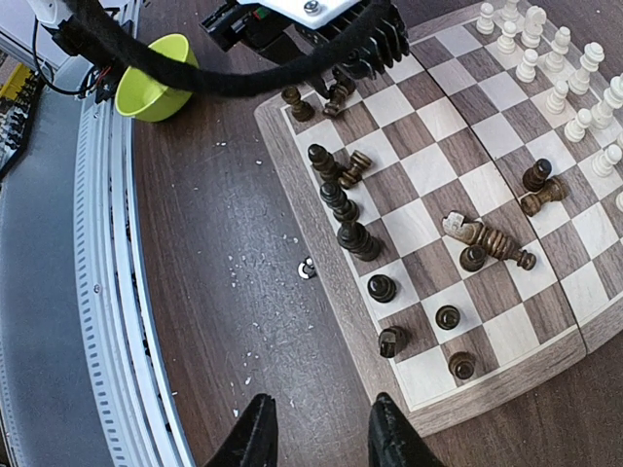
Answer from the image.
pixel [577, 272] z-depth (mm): 166
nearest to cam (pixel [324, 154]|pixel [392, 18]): pixel [392, 18]
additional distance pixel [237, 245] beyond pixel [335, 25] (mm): 167
